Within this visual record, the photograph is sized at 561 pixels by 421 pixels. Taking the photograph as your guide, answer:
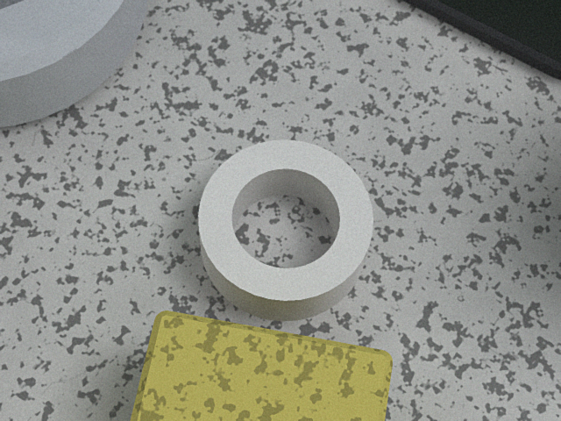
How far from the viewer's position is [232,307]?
1.064 feet

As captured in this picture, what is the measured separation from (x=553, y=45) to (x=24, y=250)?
184 mm

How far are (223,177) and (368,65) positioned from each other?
73 mm

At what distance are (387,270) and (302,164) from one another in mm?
42

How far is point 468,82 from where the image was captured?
0.359 meters

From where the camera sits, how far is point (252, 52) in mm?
361

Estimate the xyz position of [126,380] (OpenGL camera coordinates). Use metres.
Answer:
(-0.045, -0.050, -0.314)

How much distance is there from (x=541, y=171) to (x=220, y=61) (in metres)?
0.112

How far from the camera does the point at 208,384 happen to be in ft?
0.898

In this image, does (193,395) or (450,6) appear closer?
(193,395)

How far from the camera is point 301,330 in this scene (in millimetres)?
322

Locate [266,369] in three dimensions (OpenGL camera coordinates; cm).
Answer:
(-0.4, -4.1, -27.6)

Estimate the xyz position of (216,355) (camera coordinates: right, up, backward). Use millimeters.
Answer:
(-16, -37, -277)

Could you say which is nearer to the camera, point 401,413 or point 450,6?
point 401,413

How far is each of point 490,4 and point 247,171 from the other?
0.107 meters

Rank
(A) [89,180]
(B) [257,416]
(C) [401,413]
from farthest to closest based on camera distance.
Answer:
(A) [89,180] → (C) [401,413] → (B) [257,416]

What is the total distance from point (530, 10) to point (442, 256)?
93 millimetres

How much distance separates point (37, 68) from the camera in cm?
32.0

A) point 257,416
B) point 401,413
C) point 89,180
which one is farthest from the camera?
point 89,180

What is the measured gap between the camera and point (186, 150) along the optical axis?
345mm

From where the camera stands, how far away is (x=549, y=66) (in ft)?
1.165

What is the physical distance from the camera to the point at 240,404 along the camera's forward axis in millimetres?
272

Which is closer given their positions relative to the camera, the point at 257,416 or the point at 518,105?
the point at 257,416
